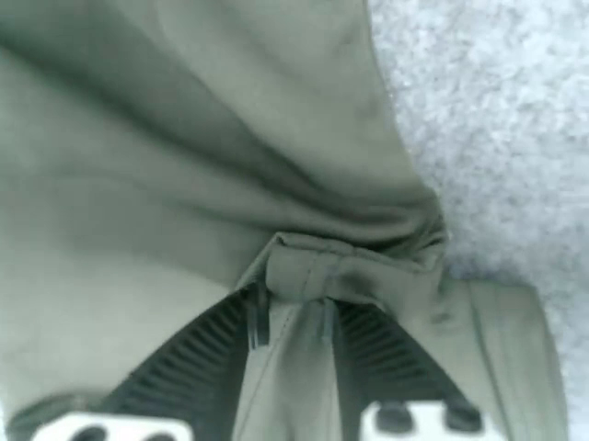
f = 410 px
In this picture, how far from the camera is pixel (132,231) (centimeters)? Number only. 14
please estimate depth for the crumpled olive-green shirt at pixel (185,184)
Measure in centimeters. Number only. 13
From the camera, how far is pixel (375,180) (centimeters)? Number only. 12
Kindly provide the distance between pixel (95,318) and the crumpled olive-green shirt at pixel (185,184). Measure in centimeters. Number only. 6
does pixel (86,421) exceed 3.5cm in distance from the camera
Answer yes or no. yes
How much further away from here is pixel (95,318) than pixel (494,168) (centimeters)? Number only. 3
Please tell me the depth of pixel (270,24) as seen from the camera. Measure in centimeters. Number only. 11
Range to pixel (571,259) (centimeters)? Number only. 13
